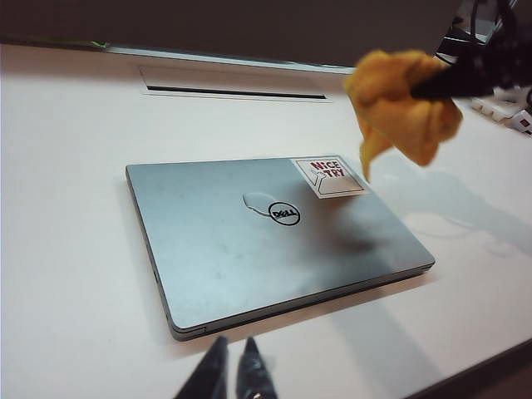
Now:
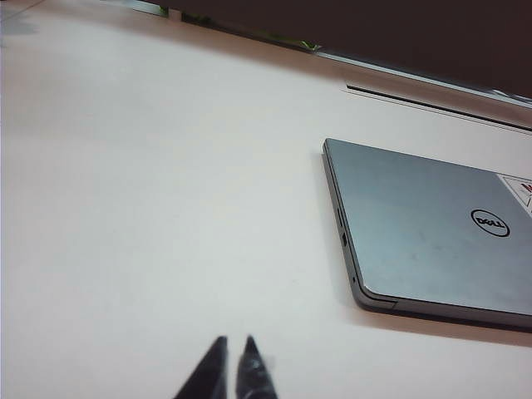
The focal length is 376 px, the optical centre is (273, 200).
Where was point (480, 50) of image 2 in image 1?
[266, 28]
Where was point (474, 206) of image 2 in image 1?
[270, 200]
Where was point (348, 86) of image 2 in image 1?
[148, 87]
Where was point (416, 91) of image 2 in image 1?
[219, 76]
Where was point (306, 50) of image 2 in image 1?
[95, 48]
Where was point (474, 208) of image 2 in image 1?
[271, 202]
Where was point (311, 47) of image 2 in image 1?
[101, 45]
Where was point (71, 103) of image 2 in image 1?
out of view
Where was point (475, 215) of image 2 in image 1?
[272, 210]
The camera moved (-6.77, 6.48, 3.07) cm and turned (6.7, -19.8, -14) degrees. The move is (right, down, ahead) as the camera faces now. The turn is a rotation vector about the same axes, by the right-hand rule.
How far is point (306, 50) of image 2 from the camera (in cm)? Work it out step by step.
Same point in image 1: (95, 48)
Lens distortion: small
Corrected for the turn = (95, 48) rotated by (-6.7, 19.8, 14) degrees = (271, 88)
Disparity in y = 88 - 50 = 38 px
Pixels from centre = 88 - 200 = -112 px
Depth = (focal length * move down - pixels from centre * move ahead) / disparity = (376 * 6.48 - (-112) * 3.07) / 38 = (2436.48 - (-343.84)) / 38 = 2780.32 / 38 = 73.2 cm
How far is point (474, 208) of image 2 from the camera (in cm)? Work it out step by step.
Same point in image 1: (271, 202)
Lens distortion: small
Corrected for the turn = (271, 202) rotated by (-6.7, 19.8, 14) degrees = (399, 264)
Disparity in x = 399 - 474 = -75 px
Pixels from centre = 399 - 273 = 126 px
Depth = (focal length * move right - pixels from centre * move ahead) / disparity = (376 * (-6.77) - 126 * 3.07) / (-75) = (-2545.52 - 386.82) / (-75) = -2932.34 / (-75) = 39.1 cm
